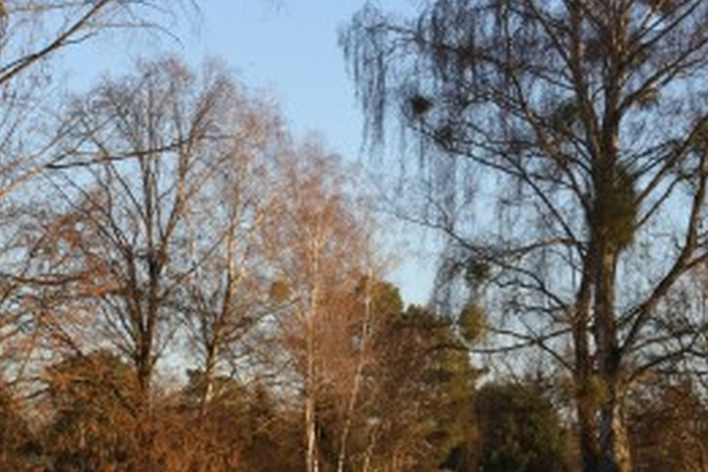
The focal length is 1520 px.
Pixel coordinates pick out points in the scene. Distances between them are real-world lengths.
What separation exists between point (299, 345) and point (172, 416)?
103 feet

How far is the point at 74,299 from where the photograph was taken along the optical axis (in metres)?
17.1

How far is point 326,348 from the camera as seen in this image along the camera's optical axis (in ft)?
181

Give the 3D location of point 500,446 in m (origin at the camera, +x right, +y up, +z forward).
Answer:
(7.06, -10.14, 73.16)

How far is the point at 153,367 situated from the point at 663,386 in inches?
838

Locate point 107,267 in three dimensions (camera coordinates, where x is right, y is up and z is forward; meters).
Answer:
(-2.85, -0.36, 17.96)

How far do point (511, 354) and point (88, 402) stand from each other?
844cm

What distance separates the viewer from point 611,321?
84.9 ft

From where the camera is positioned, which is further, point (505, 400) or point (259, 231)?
point (259, 231)

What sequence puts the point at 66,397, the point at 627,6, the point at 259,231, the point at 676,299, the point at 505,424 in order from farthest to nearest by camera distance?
the point at 505,424 > the point at 259,231 > the point at 676,299 > the point at 627,6 > the point at 66,397

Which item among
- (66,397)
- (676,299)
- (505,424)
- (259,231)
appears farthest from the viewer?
(505,424)

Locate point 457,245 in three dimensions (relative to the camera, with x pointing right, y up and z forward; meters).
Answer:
(1.79, -0.16, 26.34)

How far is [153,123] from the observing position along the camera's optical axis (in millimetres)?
43807

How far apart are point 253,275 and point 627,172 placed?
24.9 meters

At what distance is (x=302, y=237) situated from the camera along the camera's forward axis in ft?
169

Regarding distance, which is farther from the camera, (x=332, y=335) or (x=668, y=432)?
(x=332, y=335)

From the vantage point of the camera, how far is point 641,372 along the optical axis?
85.9ft

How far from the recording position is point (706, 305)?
35.4m

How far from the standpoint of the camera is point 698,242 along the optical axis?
2593cm

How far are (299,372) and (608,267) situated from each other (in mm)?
29451

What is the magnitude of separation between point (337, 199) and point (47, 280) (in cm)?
3571

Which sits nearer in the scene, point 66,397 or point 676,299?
point 66,397

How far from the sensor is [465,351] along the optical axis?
2683 centimetres
